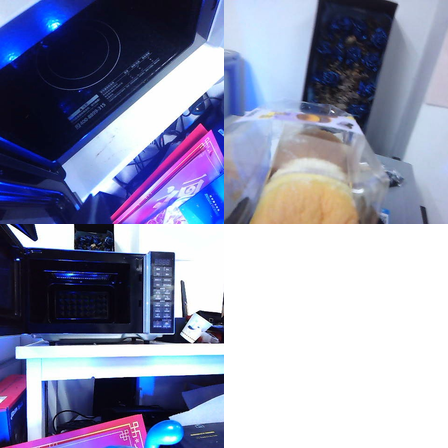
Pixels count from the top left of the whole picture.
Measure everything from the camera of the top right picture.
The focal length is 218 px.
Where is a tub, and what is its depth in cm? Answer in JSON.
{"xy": [352, 63], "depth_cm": 64.8}
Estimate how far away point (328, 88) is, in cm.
66.5
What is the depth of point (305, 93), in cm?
66.6
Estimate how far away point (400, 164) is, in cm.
47.5
